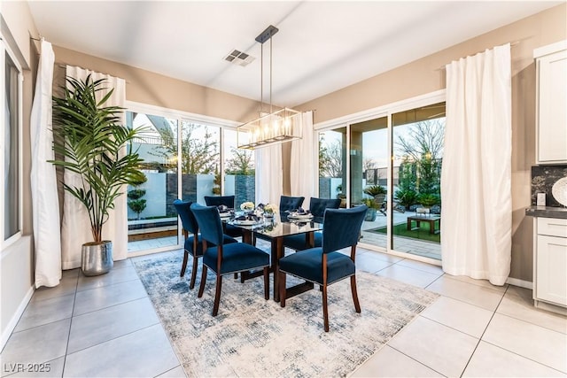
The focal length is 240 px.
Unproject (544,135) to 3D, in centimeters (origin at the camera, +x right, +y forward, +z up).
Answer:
(256, 236, 53)

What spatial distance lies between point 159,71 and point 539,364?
5335 mm

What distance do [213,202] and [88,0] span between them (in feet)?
8.95

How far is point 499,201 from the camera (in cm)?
272

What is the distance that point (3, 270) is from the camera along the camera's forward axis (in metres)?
1.86

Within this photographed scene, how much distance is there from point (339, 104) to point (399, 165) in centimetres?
166

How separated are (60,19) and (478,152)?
5065 mm

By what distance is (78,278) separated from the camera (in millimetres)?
2977

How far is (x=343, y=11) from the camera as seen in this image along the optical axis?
2543mm

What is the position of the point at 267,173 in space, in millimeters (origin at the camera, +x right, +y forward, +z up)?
(-360, 5293, 350)

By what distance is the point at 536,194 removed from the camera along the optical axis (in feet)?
8.49

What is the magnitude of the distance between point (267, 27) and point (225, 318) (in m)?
3.10

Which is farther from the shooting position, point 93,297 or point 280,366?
point 93,297

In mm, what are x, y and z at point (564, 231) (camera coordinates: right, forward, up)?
(2396, 2053, -362)

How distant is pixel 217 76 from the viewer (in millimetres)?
4109

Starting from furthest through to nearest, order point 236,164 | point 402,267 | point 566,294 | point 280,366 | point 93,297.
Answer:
point 236,164 → point 402,267 → point 93,297 → point 566,294 → point 280,366

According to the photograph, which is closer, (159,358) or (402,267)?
(159,358)

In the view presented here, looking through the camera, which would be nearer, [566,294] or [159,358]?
[159,358]

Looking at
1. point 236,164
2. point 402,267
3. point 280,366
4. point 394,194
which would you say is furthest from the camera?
point 236,164

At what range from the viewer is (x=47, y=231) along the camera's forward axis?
2.68 m

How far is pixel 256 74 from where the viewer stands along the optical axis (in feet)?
13.3

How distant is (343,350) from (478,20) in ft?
11.9

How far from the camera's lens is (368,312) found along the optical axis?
7.21ft
